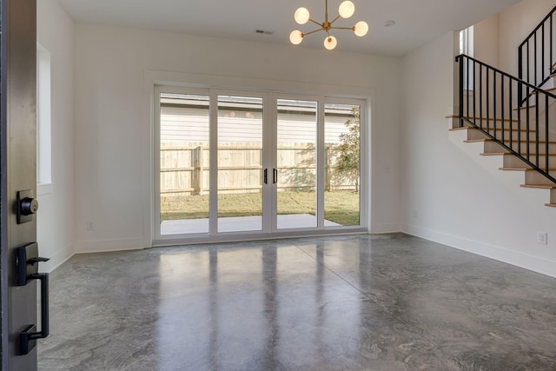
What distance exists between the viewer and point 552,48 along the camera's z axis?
5117 mm

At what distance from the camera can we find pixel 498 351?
2.08 m

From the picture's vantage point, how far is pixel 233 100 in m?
5.25

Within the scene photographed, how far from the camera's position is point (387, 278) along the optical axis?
3463 millimetres

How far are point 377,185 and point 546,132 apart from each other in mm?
2586

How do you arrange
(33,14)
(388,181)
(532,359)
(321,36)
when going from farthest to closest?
1. (388,181)
2. (321,36)
3. (532,359)
4. (33,14)

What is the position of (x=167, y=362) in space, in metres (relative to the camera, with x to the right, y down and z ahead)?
(-0.66, 1.06, 1.96)

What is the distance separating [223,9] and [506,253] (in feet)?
15.3

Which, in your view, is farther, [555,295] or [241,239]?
[241,239]

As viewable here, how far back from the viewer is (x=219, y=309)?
271cm

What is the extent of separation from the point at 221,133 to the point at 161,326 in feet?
10.9

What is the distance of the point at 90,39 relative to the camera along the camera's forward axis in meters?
4.53

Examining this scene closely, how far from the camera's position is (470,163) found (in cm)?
464

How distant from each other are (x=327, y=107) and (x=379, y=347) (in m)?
4.34

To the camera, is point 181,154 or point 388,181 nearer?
point 181,154

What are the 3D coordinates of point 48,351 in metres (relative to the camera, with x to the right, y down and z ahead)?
(-1.45, 1.05, 2.08)

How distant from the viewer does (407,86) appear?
5797 millimetres

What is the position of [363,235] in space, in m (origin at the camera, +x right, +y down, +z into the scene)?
(1.49, 0.86, 5.72)

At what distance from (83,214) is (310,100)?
3.89 metres

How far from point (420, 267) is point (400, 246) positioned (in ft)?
3.39

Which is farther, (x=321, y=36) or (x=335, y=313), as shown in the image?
(x=321, y=36)

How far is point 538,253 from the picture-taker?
373cm

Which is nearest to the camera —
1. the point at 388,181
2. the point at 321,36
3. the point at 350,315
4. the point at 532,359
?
the point at 532,359
